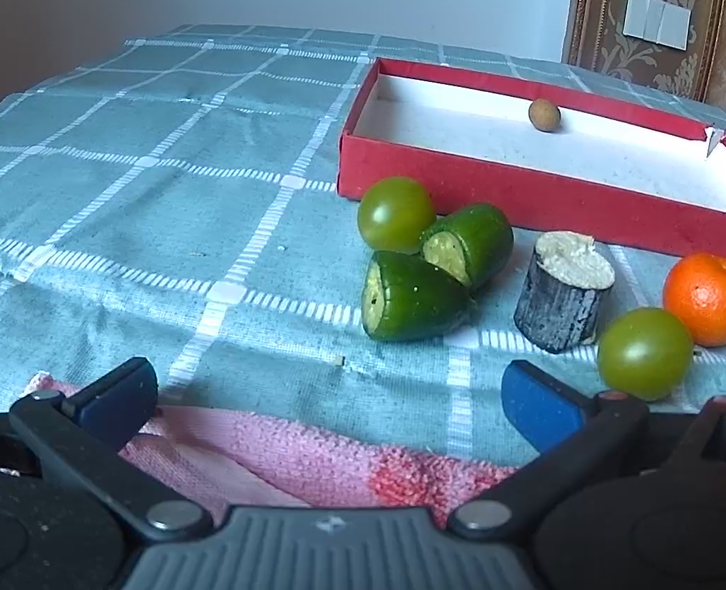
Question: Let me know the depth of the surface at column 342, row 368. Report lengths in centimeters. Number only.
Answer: 17.5

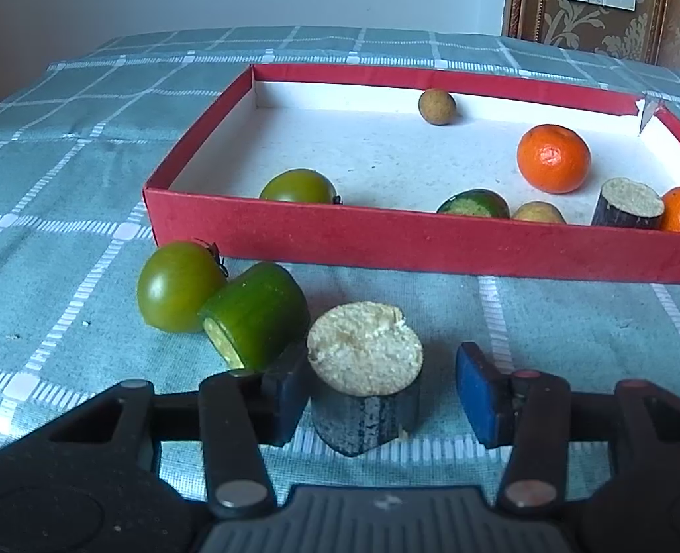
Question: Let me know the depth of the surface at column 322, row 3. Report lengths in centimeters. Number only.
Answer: 76.0

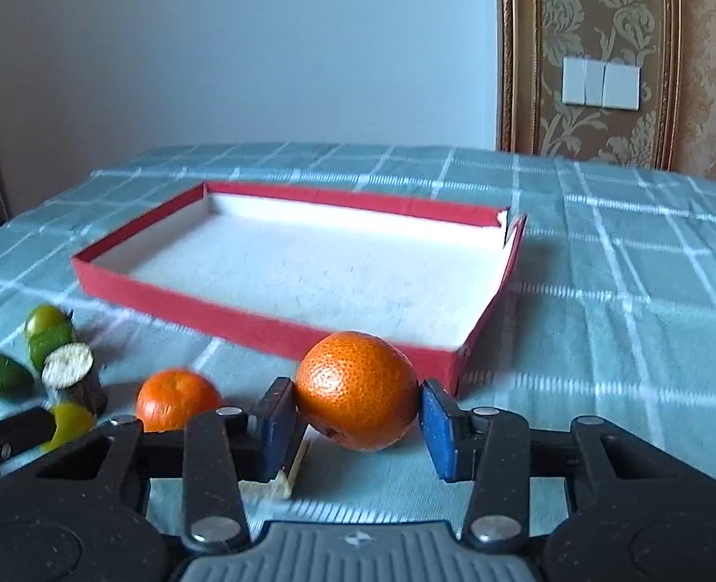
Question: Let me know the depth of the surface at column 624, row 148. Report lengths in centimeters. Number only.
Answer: 83.2

